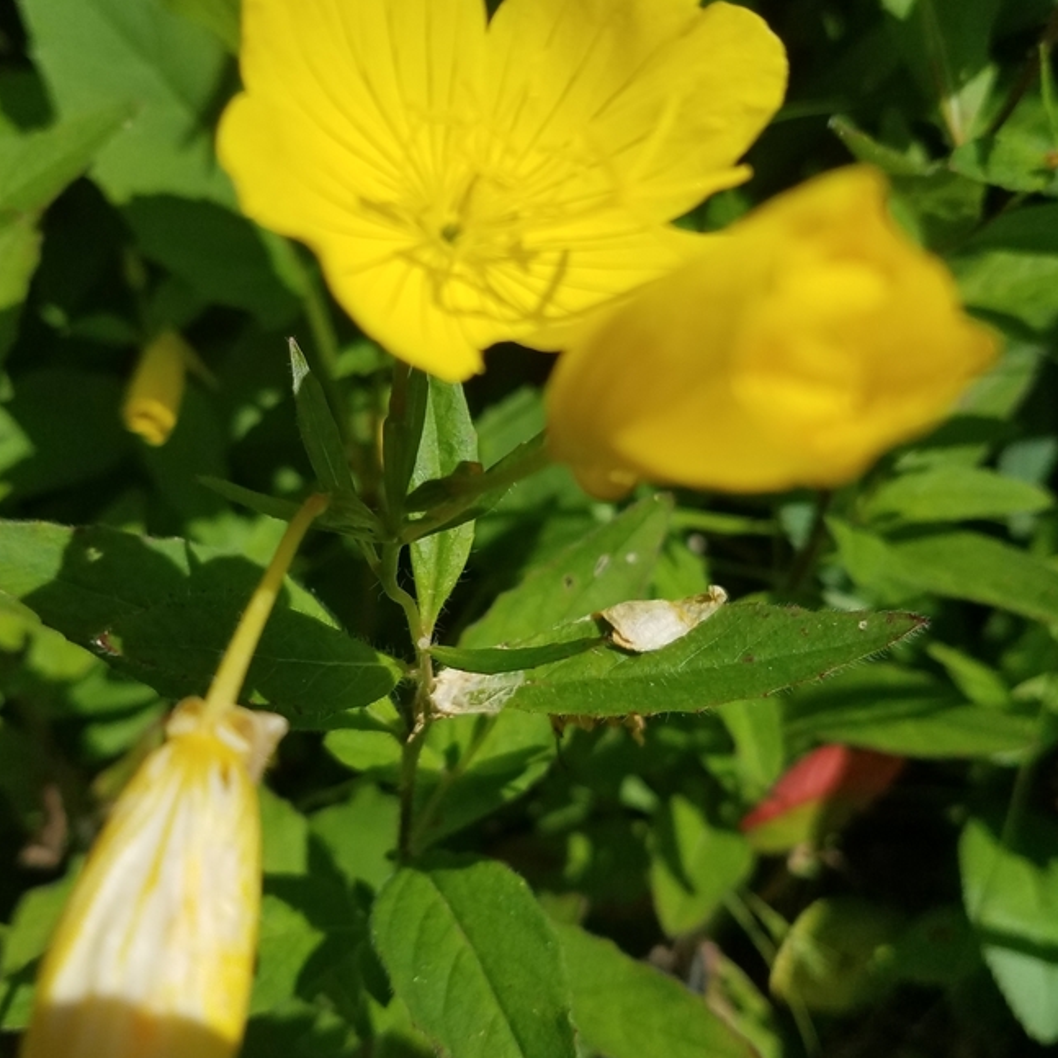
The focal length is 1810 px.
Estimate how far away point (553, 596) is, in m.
0.197
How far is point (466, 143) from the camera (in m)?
0.185
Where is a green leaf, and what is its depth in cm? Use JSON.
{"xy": [159, 612], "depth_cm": 16.5}
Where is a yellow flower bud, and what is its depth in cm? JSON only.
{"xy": [146, 978], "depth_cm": 13.3}
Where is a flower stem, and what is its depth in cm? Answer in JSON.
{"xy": [259, 614], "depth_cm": 14.4}
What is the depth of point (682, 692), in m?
0.162
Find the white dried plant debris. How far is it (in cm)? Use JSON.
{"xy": [658, 620], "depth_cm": 16.9}
